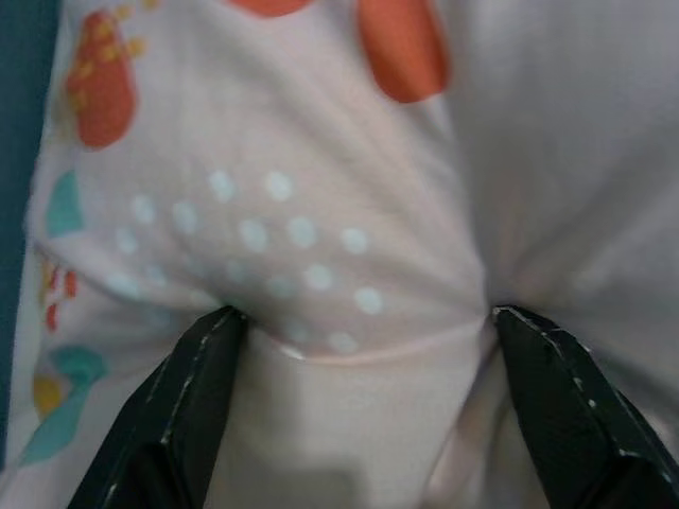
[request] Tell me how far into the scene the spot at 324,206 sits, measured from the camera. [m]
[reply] 0.086 metres.
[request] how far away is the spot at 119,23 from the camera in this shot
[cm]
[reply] 9.3 centimetres.
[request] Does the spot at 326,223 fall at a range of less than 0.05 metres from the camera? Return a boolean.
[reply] False
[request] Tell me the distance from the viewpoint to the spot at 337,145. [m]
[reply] 0.083 metres.
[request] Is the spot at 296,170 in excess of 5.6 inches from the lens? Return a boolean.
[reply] False
